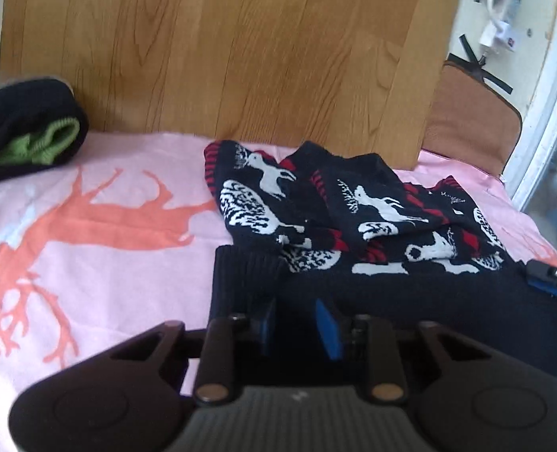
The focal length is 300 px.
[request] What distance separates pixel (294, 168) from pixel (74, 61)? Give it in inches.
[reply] They're about 14.6 inches apart.
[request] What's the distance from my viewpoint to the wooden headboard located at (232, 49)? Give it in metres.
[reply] About 0.371 metres from the camera.
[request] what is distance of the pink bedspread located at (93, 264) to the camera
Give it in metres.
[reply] Looks like 0.168 metres.
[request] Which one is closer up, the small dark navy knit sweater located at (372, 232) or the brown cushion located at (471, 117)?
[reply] The small dark navy knit sweater, I think.
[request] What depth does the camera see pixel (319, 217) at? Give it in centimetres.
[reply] Roughly 25.0 centimetres.
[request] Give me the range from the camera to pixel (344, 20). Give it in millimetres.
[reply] Around 369 millimetres.
